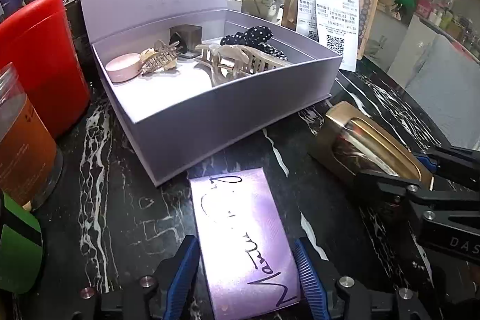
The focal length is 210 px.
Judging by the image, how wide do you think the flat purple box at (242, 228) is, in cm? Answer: Looks like 4.7 cm.
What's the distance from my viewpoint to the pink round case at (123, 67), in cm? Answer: Somewhere near 19.3 cm.
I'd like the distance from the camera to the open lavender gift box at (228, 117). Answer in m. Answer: About 0.145 m from the camera.
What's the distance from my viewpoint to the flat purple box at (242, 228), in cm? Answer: Maybe 11.6 cm.
